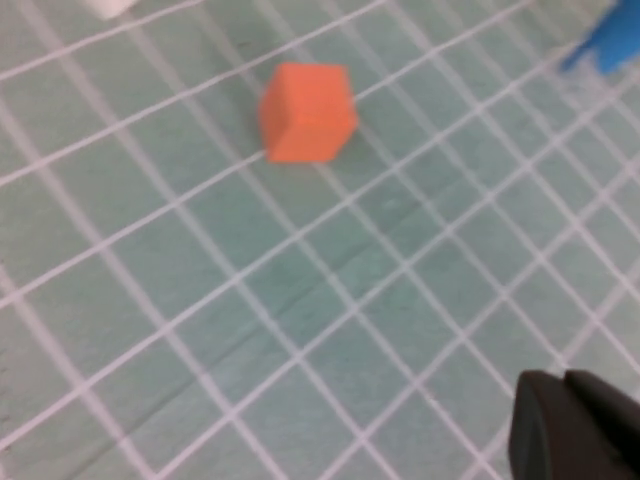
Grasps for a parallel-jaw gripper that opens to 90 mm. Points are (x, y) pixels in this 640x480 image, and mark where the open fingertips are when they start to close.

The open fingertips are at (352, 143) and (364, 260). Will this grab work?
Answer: No

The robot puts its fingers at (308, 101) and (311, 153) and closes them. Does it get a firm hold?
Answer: No

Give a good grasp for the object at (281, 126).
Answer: [[241, 128], [355, 138]]

